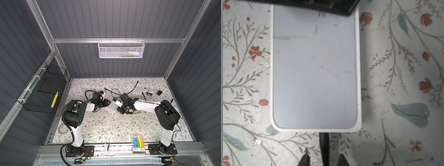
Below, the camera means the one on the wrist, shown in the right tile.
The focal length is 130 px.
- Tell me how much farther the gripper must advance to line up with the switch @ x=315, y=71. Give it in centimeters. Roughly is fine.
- About 3 cm.
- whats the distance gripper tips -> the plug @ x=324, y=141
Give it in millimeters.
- About 16 mm.
